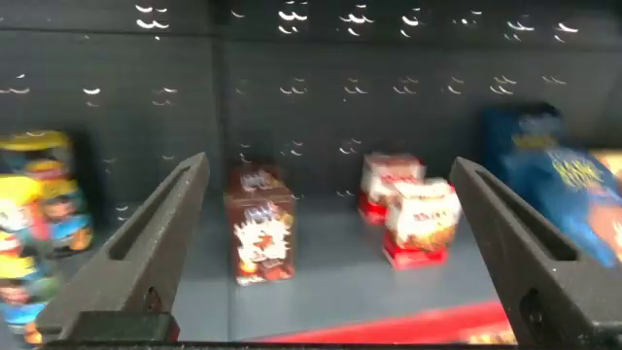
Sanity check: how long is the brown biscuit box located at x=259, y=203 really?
17.9 centimetres

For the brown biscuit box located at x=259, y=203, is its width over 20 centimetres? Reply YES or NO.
NO

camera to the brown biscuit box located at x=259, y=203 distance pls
41.8 centimetres

